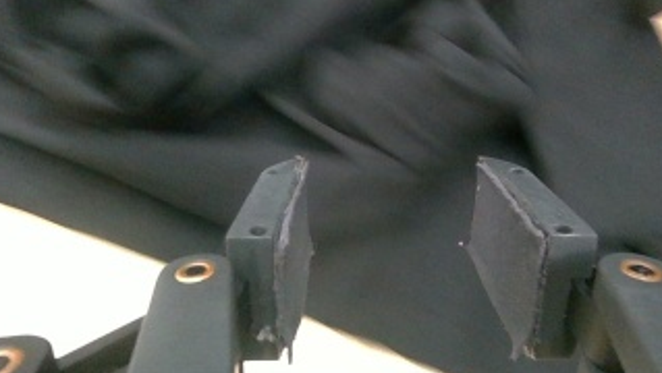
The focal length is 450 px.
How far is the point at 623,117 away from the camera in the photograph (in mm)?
228

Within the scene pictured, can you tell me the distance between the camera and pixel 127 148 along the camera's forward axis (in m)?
0.199

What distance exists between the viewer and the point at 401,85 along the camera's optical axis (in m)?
0.220

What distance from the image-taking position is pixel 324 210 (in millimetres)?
199

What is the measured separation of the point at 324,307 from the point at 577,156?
0.146 metres

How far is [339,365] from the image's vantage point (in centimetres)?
16.9

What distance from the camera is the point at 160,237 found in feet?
0.622

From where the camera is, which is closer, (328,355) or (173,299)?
(173,299)

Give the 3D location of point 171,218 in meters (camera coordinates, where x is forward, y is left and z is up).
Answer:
(0.195, 0.068, -0.014)

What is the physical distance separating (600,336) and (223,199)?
158 millimetres

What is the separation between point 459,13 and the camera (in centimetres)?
24.2

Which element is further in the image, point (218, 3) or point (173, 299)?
point (218, 3)

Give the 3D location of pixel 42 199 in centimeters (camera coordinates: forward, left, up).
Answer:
(18.9, 11.8, -0.5)

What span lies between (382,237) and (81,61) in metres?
0.162

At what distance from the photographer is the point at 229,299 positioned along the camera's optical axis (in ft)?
0.212

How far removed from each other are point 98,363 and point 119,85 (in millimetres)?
174

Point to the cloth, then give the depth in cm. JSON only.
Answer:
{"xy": [221, 73], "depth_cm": 22.0}
